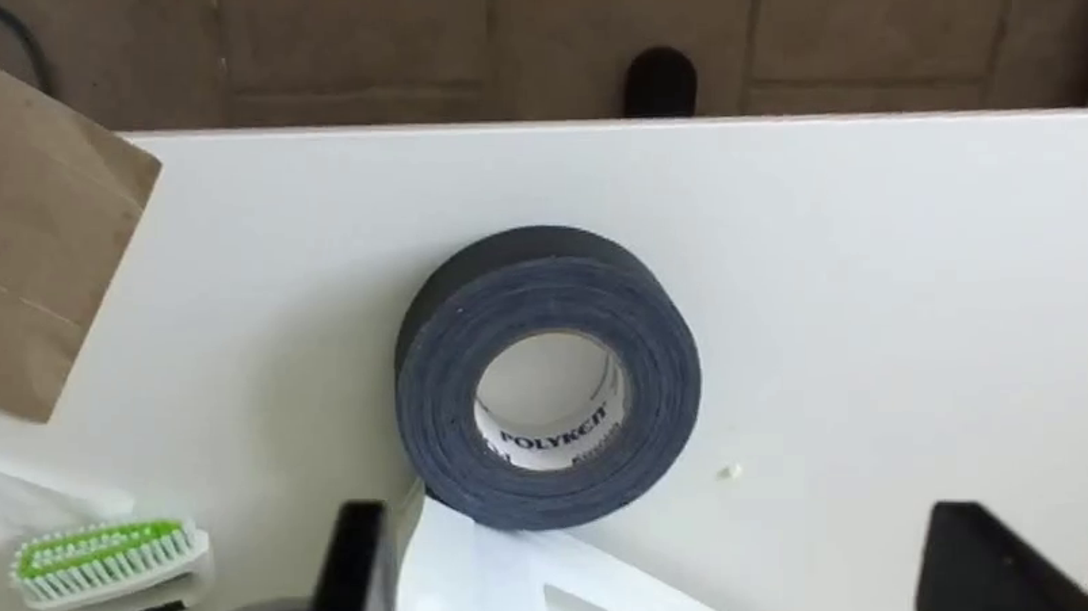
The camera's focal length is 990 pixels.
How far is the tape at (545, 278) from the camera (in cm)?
49.3
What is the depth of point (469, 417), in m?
0.498
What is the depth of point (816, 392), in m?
0.564
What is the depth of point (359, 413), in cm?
54.7
